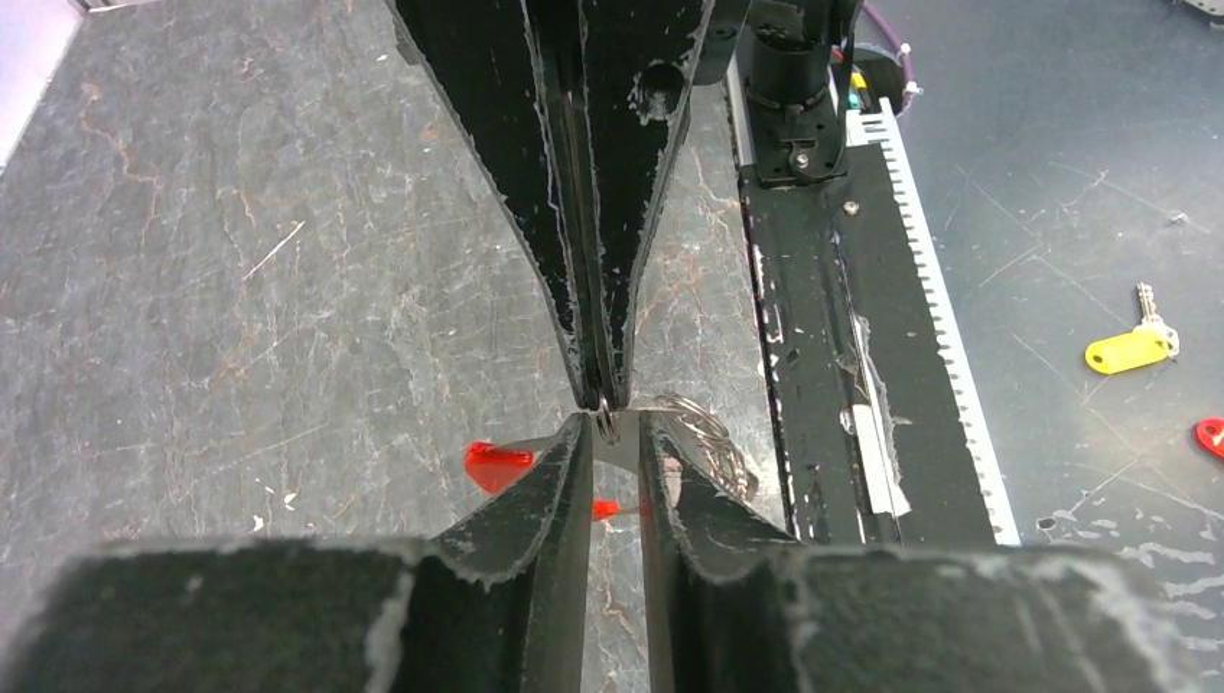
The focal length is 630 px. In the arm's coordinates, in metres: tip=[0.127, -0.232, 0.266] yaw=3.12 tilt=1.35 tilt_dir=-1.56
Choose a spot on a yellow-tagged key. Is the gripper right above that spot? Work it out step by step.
Yellow-tagged key: pixel (1132, 350)
Spot straight below the gripper: (613, 426)
Gap right in the image ≈ 0.292 m
Gap up in the image ≈ 0.122 m
Image right, in the arm's axes = (cos(yaw), sin(yaw)) = (cos(3.12), sin(3.12)) = (-1.000, 0.022)
Image up, in the arm's axes = (-sin(yaw), cos(yaw)) = (-0.022, -1.000)
Move = gap right · image right + gap up · image up = 0.292 · (-1.000, 0.022) + 0.122 · (-0.022, -1.000) = (-0.295, -0.116) m
Target = tip + move = (0.127, -0.232) + (-0.295, -0.116) = (-0.168, -0.348) m
Distance to move = √((-0.295)² + (-0.116)²) = 0.317 m
Lined up (within 0.02 m)? 0.317 ≥ 0.02, so no
